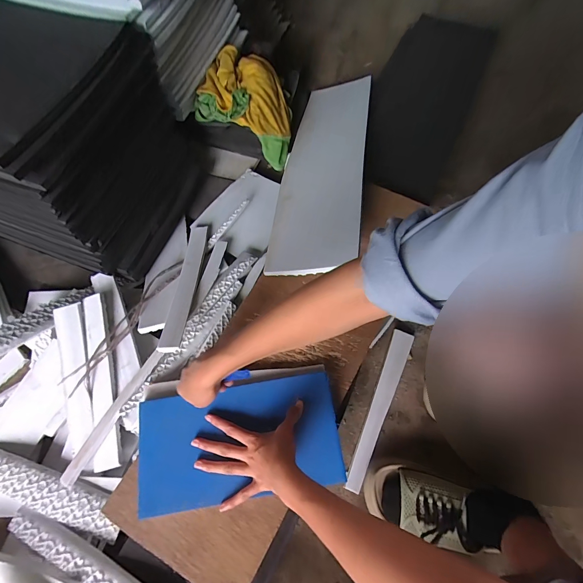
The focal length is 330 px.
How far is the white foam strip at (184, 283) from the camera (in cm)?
60.3
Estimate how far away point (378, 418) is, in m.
0.571
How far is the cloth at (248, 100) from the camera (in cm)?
71.7
